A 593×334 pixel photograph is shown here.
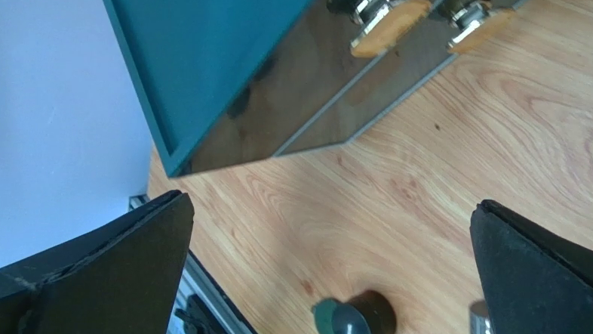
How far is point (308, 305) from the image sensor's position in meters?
0.488

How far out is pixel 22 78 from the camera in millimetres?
607

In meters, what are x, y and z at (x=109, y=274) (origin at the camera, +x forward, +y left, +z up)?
(0.101, 0.037, -0.021)

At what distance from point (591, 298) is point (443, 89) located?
26.9 centimetres

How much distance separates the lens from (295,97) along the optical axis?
267mm

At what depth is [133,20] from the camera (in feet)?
1.046

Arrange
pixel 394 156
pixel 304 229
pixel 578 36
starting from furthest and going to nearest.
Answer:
pixel 304 229 > pixel 394 156 > pixel 578 36

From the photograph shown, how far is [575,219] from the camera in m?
0.275

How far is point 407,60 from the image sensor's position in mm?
288

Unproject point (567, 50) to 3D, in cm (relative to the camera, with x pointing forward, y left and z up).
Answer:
(26.1, -15.3, 6.6)

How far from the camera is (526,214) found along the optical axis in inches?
11.71

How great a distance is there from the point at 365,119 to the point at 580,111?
14.8cm

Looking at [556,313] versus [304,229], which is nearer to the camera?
[556,313]

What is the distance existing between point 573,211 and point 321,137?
0.567ft

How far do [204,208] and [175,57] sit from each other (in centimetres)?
35.8

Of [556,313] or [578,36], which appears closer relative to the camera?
[556,313]

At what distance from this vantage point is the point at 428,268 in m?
0.365

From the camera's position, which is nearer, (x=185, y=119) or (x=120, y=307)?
(x=120, y=307)

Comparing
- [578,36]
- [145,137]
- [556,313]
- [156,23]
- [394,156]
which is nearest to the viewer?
[556,313]

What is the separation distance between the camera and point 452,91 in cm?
32.3

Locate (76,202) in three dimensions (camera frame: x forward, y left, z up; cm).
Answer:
(74.9, 32.6, -5.1)

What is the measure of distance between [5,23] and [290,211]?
39.0 cm

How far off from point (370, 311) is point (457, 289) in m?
0.076
